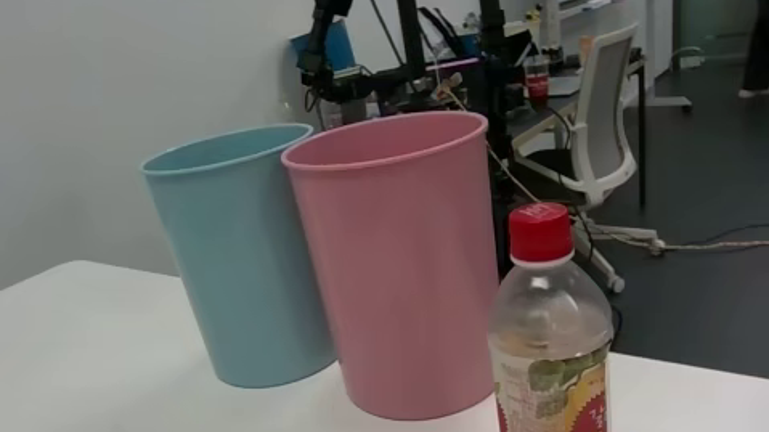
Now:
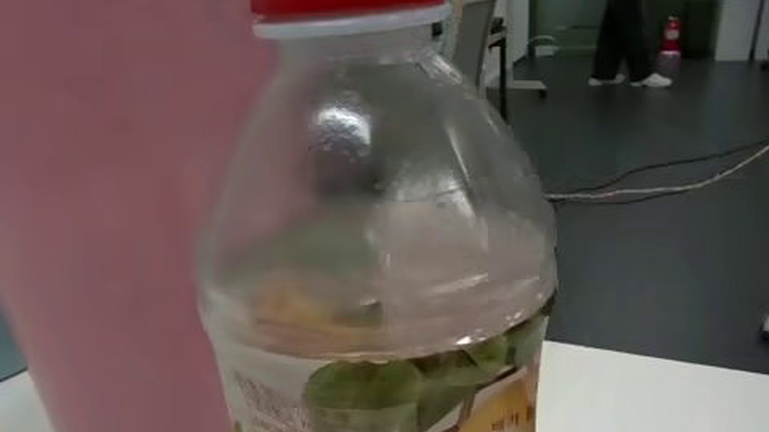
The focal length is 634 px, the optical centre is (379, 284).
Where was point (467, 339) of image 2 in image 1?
[579, 354]
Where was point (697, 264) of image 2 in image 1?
out of view
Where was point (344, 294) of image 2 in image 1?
[540, 339]
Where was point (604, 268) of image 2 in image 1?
[747, 291]
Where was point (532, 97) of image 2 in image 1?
[674, 114]
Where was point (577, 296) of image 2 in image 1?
[717, 318]
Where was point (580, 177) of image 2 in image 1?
[725, 197]
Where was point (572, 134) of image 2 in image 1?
[718, 151]
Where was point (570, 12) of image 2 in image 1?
[718, 21]
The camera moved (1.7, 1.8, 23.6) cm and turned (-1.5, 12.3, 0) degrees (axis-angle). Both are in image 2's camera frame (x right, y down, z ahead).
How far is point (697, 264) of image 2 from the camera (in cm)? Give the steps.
Match in image 1: out of view, so can't triangulate
Depth ≈ 217.0 cm
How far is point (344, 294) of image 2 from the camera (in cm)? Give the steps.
Match in image 1: (540, 339)
Lens distortion: small
Corrected for the turn = (540, 339) rotated by (1.5, -12.3, 0) degrees = (400, 321)
Shift in x = 400 - 344 = 56 px
Pixels from centre = 400 - 379 = 21 px
Depth = (focal length × move right - pixels from centre × move ahead) / shift = (634 × 1.7 - 21 × 23.6) / 56 = (1077.8 - 495.6) / 56 = 582.2 / 56 = 10.4 cm
